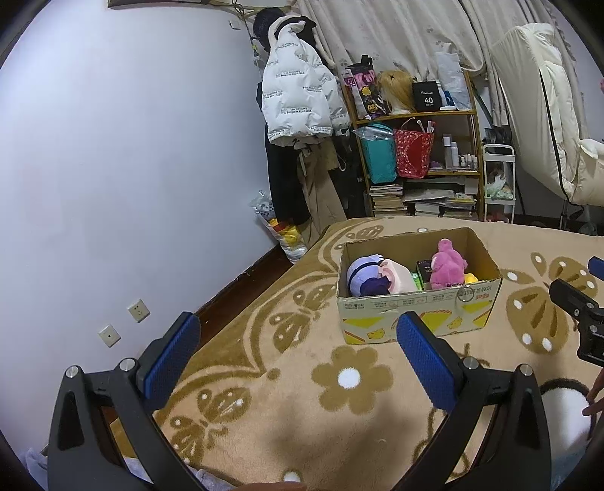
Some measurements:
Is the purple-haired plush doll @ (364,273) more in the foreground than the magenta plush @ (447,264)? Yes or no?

no

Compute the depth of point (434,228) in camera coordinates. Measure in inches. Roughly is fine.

roughly 23 in

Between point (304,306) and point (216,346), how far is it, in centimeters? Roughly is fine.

roughly 20 cm

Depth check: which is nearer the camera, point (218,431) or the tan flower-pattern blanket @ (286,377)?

point (218,431)

